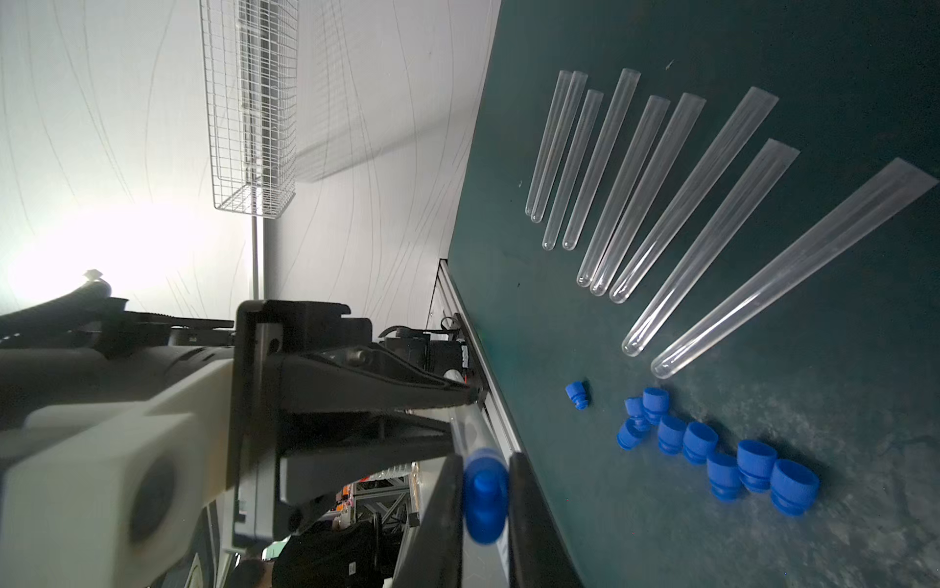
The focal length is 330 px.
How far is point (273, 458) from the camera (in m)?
0.135
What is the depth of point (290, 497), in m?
0.136
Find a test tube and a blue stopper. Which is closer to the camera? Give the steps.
Test tube: pixel (775, 158), depth ≈ 18.1 cm
Blue stopper: pixel (794, 482), depth ≈ 15.0 cm
Compare the depths: 15.0 < 18.1
Answer: blue stopper
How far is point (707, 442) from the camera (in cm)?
18.9
